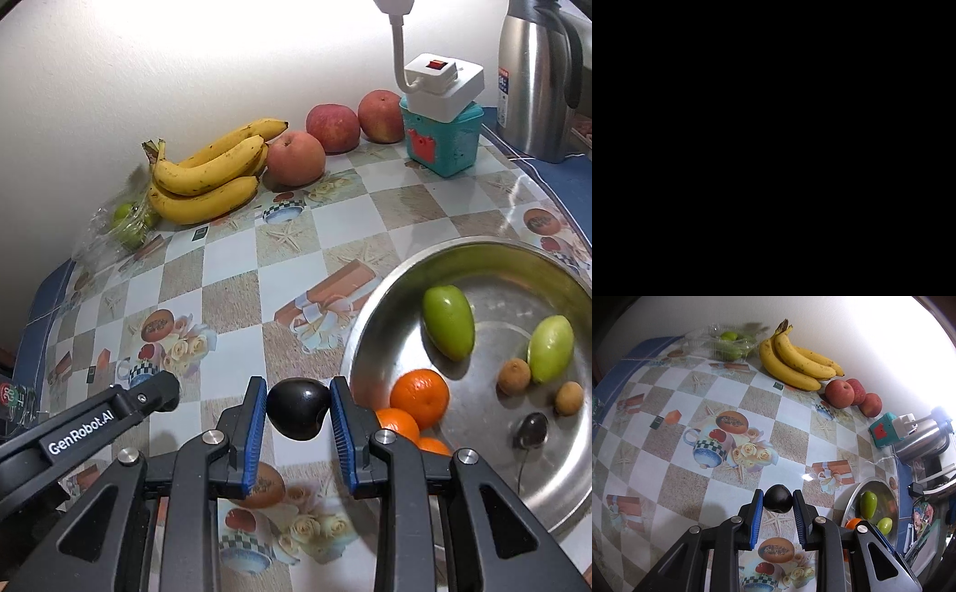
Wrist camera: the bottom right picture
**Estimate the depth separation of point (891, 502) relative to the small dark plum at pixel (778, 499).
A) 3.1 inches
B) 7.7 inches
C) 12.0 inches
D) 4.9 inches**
D) 4.9 inches

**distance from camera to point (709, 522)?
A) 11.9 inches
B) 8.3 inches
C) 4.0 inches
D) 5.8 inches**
D) 5.8 inches

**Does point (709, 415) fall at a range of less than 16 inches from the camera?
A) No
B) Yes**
B) Yes

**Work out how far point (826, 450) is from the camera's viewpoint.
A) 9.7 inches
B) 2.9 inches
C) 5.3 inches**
A) 9.7 inches

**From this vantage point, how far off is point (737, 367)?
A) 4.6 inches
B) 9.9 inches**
B) 9.9 inches

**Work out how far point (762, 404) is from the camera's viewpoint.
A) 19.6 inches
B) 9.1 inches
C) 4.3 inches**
B) 9.1 inches

